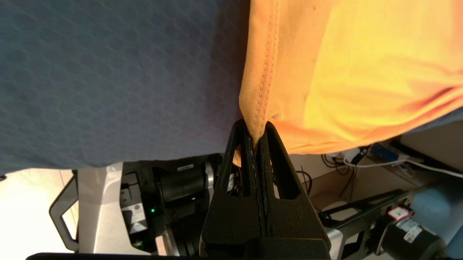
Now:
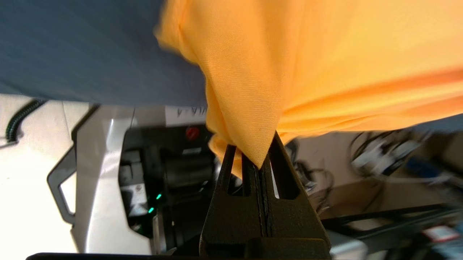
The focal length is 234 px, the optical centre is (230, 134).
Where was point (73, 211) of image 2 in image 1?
[75, 238]
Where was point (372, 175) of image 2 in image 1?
[343, 164]
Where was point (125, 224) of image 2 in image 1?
[128, 243]
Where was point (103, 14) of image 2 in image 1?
[166, 121]
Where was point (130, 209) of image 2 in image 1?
[130, 227]
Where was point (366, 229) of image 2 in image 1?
[341, 219]
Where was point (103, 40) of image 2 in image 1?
[163, 133]
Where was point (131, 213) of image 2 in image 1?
[132, 231]
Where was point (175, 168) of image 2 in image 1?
[170, 184]
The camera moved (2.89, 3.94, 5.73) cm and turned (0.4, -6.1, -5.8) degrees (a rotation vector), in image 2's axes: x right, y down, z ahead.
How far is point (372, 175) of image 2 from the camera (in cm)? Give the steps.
Match in image 1: (343, 164)
Lens distortion: small
Without the rotation = (343, 164) rotated by (-0.4, 6.1, 5.8) degrees = (372, 181)
Disparity in y = 181 - 175 = 6 px, too small to triangulate
Estimated depth ~ 112.8 cm
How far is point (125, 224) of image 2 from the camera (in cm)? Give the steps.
Match in image 1: (128, 243)
Lens distortion: small
Without the rotation = (128, 243) rotated by (-0.4, 6.1, 5.8) degrees = (146, 231)
Disparity in x = 146 - 125 = 21 px
Pixels from centre = 146 - 230 = -84 px
Depth = (focal length * move right - pixels from centre * move ahead) / disparity = (234 * 2.89 - (-84) * 5.73) / 21 = (676.26 - (-481.32)) / 21 = 1157.58 / 21 = 55.1 cm
